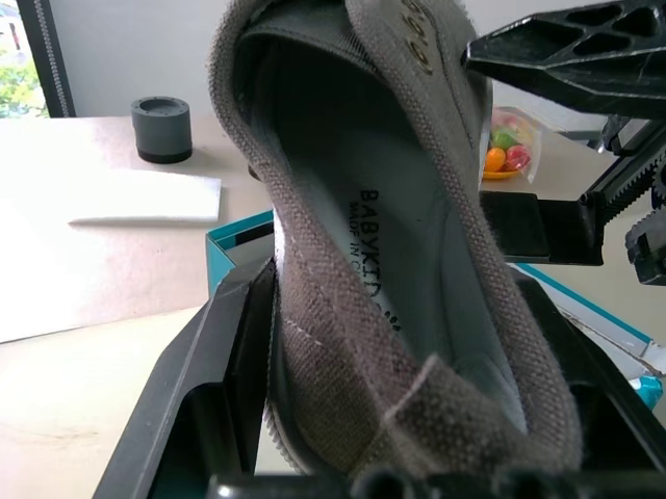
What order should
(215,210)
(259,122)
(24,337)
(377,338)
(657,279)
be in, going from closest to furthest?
1. (377,338)
2. (259,122)
3. (657,279)
4. (24,337)
5. (215,210)

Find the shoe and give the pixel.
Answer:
(395, 260)

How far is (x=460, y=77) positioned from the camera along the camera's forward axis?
0.104 metres

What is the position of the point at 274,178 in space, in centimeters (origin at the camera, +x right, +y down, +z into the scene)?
(-1.0, -1.2, 7.0)

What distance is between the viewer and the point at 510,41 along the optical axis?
9.6 centimetres

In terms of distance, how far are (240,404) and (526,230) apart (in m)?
0.123

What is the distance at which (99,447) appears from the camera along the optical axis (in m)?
0.228

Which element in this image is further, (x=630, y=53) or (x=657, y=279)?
(x=657, y=279)

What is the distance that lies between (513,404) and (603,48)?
0.266 feet

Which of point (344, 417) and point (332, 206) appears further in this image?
point (332, 206)

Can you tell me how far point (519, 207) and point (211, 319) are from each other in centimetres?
12.3

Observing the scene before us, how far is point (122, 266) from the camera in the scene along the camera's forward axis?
33.4cm

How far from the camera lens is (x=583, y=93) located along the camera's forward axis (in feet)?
0.291

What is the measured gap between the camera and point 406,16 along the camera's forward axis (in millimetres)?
86

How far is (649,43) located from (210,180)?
1.436ft

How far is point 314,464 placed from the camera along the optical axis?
71 millimetres

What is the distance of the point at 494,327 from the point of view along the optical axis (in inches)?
2.55

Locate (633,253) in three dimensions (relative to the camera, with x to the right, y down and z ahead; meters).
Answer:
(0.102, 0.001, 0.136)
